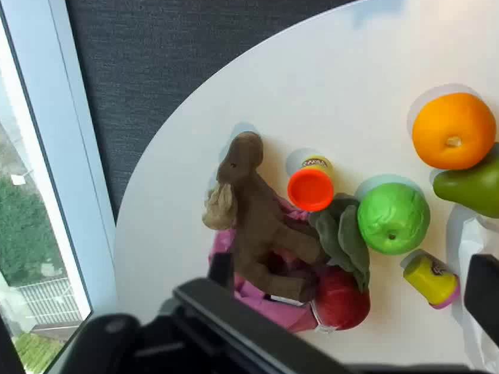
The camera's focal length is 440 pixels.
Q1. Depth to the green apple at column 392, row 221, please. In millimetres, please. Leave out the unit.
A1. 460

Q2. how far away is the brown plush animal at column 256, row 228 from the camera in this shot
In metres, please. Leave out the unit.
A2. 0.511

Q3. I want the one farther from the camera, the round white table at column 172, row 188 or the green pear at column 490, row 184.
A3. round white table

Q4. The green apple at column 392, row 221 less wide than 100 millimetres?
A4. Yes.

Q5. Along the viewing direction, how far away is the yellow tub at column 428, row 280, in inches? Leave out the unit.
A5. 20.8

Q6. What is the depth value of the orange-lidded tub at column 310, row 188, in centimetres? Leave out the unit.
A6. 48.4

